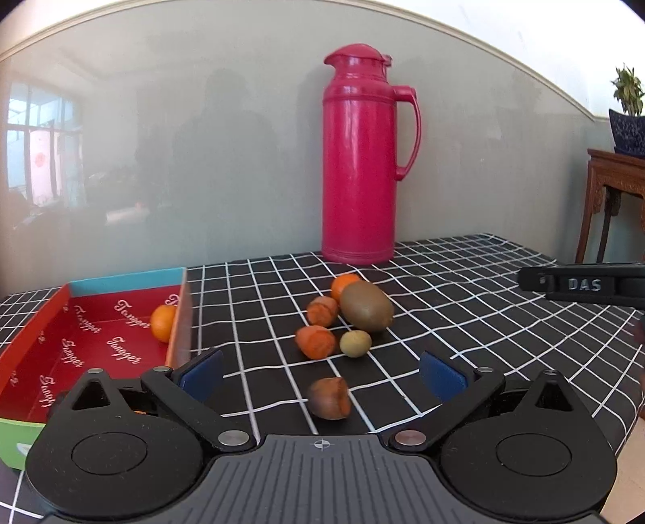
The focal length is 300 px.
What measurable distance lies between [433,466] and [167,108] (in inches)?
22.50

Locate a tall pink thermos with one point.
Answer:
(361, 157)

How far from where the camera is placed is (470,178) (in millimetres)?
657

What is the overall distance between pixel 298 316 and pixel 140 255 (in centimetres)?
34.9

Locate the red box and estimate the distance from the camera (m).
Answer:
(100, 332), 0.275 m

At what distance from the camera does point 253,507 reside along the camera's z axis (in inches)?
1.58

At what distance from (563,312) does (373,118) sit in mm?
404

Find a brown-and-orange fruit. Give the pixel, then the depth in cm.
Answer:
[329,398], 18.1 cm

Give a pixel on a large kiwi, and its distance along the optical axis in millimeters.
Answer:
(366, 306), 289 millimeters

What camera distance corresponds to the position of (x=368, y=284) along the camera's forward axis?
31.3cm

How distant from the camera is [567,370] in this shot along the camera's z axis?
0.702 ft

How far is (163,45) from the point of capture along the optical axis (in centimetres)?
35.8

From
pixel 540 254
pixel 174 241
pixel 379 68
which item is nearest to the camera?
pixel 379 68

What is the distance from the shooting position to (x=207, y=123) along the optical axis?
446 millimetres

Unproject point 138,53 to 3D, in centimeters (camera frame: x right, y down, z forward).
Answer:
(-33.0, -40.1, 34.7)

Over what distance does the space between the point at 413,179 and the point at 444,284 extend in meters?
0.295

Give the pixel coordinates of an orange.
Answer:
(344,283)

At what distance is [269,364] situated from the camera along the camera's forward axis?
254 millimetres

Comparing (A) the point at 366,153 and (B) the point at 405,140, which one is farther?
(B) the point at 405,140

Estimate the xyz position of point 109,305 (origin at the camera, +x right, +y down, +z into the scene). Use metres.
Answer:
(-0.256, 0.033, 0.295)

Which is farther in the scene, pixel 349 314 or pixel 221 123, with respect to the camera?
pixel 221 123

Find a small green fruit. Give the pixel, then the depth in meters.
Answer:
(355, 344), 0.254 meters

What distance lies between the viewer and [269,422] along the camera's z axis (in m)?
0.192
